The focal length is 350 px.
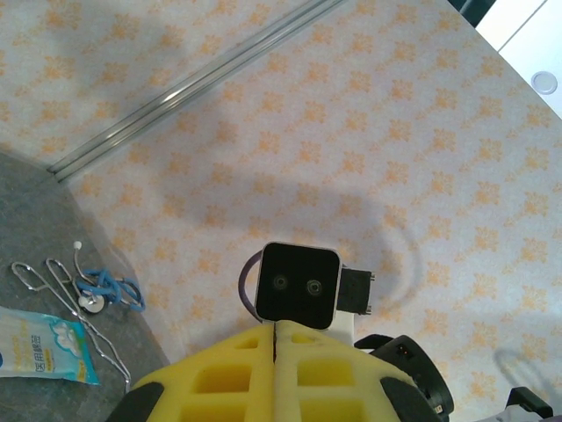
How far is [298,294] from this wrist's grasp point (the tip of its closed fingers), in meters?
0.084

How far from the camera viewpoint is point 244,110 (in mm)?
765

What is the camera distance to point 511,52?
2093 mm

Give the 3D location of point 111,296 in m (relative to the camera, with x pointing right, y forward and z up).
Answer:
(-0.273, 0.570, -0.141)

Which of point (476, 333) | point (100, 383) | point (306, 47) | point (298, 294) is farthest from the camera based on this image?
point (306, 47)

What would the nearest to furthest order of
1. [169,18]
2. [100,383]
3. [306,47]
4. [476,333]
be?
[100,383] < [169,18] < [476,333] < [306,47]

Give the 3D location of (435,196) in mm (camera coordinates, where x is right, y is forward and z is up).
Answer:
(330, 717, 32)

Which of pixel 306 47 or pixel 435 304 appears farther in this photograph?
pixel 306 47

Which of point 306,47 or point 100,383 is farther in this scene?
point 306,47

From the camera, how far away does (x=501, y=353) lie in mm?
664

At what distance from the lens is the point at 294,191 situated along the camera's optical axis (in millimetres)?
732

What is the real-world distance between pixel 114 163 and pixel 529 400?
2.601ft

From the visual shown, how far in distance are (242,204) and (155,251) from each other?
20.7 cm

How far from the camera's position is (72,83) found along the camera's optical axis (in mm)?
585

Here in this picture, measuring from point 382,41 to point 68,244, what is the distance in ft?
2.505

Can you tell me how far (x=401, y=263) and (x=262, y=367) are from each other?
27.02 inches

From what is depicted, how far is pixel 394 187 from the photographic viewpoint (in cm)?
72.5

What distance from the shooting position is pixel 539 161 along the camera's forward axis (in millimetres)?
715

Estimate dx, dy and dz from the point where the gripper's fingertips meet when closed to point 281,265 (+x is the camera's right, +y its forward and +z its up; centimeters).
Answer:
(0.1, 8.7, 0.7)

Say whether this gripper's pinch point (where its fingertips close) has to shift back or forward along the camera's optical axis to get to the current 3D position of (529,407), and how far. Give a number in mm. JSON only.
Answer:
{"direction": "forward", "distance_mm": 244}

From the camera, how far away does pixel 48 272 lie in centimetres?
48.2

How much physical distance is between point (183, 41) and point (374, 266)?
578 mm

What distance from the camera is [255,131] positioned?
2.484ft

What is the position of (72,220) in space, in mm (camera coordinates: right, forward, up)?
(-382, 641, -16)

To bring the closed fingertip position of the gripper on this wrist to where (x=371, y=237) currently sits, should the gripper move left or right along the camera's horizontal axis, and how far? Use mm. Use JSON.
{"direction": "right", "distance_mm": 194}

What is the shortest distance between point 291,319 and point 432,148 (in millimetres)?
674
